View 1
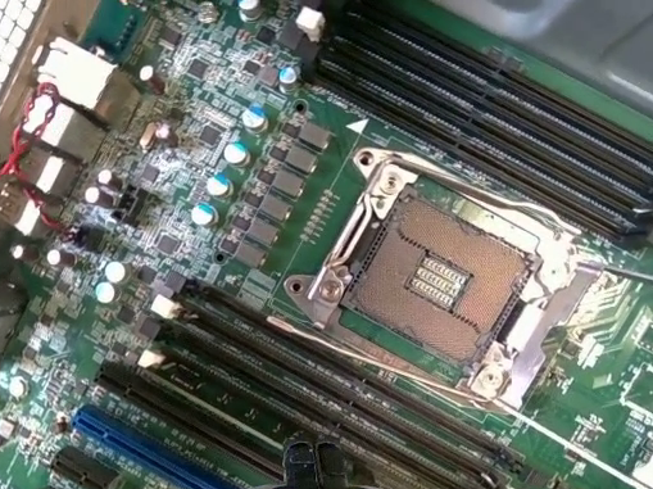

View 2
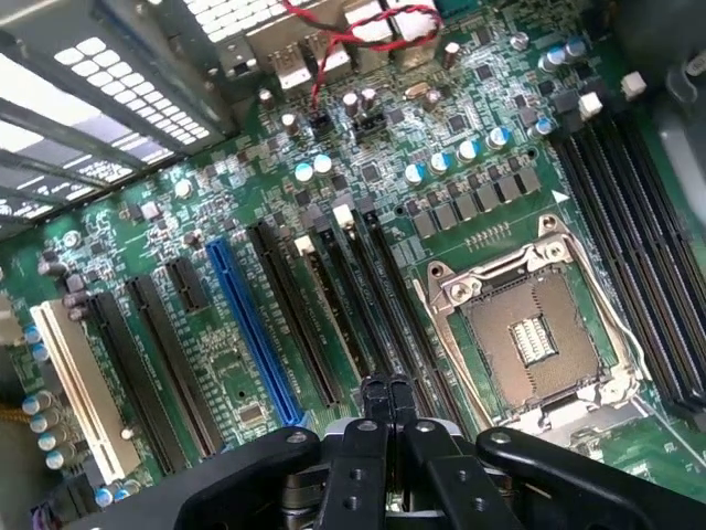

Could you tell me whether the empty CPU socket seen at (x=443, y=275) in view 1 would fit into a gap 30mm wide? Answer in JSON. {"result": false}
